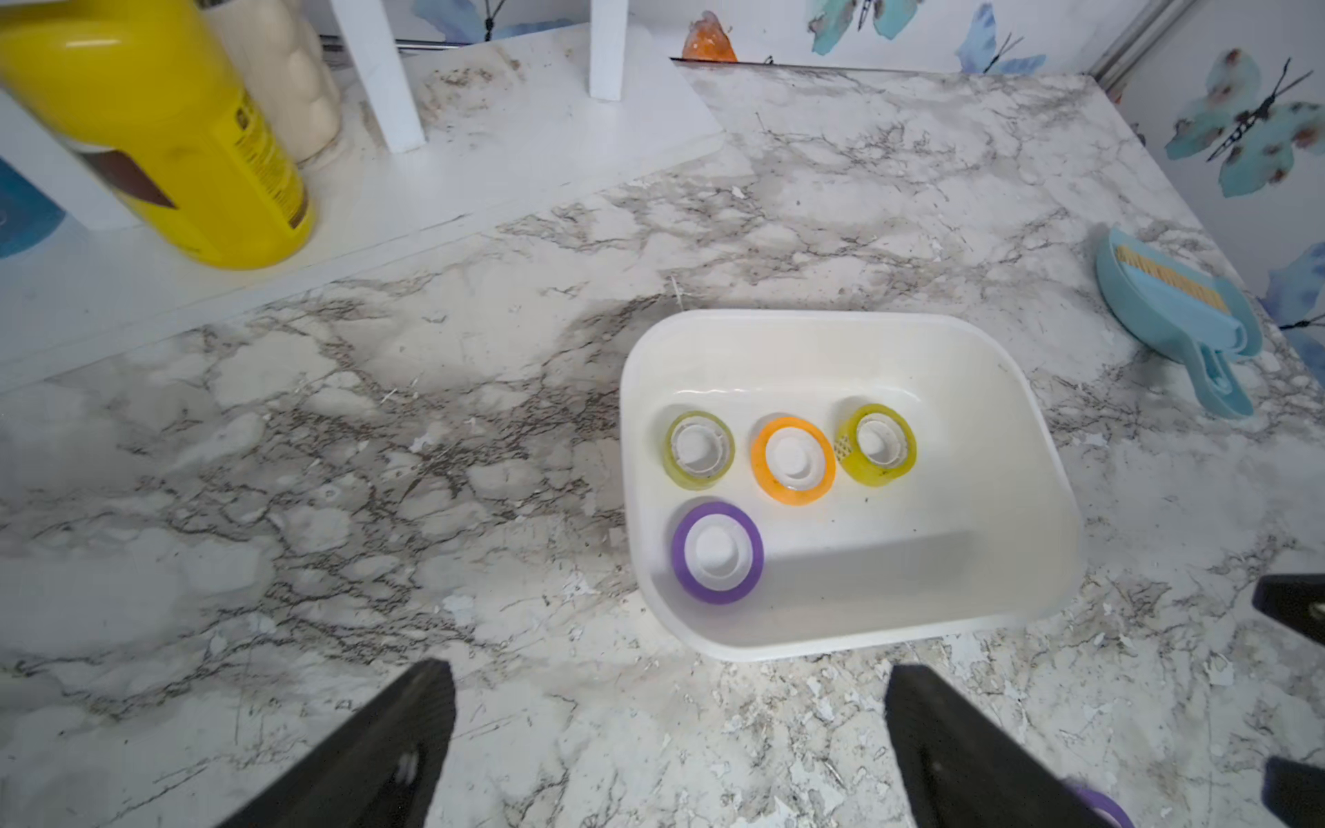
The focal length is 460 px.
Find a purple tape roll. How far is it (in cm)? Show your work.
Position in the image: (715, 596)
Edge pixels: (671, 553), (763, 553)
Size in pixels = 763 - 671 = 92 px
True size: about 5.3 cm
Distance from the camera = focal length * true size / size in pixels = 460 * 5.3 / 92 = 26.5 cm
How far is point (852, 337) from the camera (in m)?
0.278
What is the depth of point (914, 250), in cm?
38.8
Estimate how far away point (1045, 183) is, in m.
0.454
